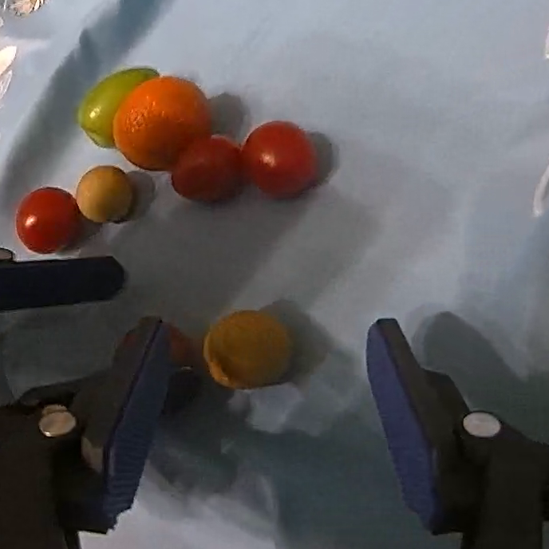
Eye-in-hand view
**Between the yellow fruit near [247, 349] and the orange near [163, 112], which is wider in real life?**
the orange

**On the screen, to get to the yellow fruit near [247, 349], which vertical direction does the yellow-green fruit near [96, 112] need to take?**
down

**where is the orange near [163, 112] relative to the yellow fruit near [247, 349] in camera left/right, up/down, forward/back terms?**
left by 1.4 inches; up by 3.1 inches; forward by 1.9 inches

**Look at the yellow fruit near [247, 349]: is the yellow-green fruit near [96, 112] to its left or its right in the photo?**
left

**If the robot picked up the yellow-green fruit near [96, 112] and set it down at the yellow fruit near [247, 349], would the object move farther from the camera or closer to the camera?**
closer

